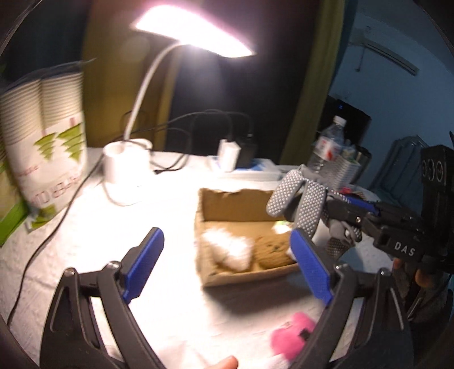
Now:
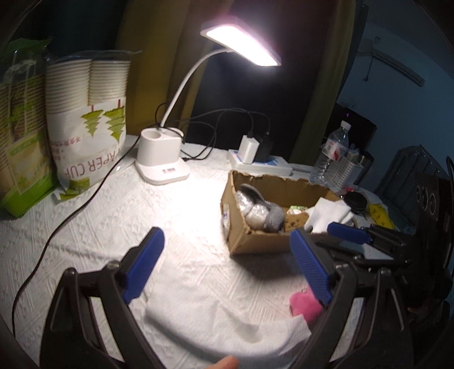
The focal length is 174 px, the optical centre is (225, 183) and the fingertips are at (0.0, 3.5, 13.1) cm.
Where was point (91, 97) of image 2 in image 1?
[45, 120]
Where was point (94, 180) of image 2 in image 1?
[60, 206]
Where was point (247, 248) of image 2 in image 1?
[219, 282]
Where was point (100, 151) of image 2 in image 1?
[61, 176]
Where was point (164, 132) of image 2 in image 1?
[129, 145]
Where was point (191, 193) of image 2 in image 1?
[162, 212]
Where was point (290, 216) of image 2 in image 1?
[275, 236]
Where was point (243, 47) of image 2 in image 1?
[202, 38]
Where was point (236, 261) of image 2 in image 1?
[209, 294]
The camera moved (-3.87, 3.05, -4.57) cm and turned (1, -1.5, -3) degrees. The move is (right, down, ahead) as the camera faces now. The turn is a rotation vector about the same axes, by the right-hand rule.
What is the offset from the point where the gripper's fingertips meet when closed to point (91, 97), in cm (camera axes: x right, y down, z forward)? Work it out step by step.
Same point in image 1: (45, 120)
Lens distortion: too large to triangulate
Depth by eye ~ 17.6 cm
Right of the camera ~ -19.8 cm
Down from the camera ~ -12.6 cm
Offset = (right, down, depth) - fingertips = (-19.8, -12.6, 17.6) - (0.0, 3.5, 13.1) = (-19.8, -16.1, 4.5) cm
Between the fingers? no
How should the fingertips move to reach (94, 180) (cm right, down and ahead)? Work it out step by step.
Same point in image 1: (60, 206)
Lens distortion: too large to triangulate
Depth by eye ~ 23.1 cm
Right of the camera ~ -22.0 cm
Down from the camera ~ -0.4 cm
Offset = (right, down, depth) - fingertips = (-22.0, -0.4, 23.1) - (0.0, 3.5, 13.1) = (-22.0, -3.9, 10.0) cm
Between the fingers? no
